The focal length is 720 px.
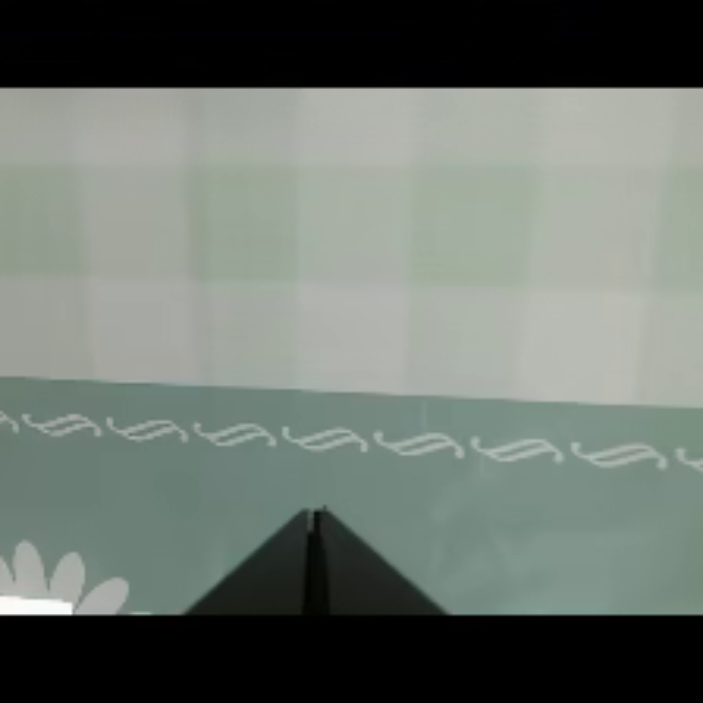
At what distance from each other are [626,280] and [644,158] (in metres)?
0.040

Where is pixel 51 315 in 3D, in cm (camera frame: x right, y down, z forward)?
(-10.1, -3.0, 28.6)

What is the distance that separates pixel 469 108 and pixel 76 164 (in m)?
0.142

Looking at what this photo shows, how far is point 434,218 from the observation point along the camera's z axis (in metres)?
0.253

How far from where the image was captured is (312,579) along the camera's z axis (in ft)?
0.587

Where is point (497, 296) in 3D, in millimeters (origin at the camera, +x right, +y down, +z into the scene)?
(69, -34, 258)

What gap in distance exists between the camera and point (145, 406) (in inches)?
11.52

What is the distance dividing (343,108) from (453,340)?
0.297 feet

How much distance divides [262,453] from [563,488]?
0.386 ft

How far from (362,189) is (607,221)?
0.275ft

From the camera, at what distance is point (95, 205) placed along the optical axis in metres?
0.270

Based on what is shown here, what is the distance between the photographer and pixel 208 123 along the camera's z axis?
0.834 ft

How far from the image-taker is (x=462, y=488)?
282mm

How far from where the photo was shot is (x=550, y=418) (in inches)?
10.53

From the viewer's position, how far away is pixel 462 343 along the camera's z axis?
265mm

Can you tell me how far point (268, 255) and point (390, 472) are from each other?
0.097m

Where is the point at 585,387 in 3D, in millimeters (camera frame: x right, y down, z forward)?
(102, -1, 262)

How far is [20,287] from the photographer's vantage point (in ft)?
0.933
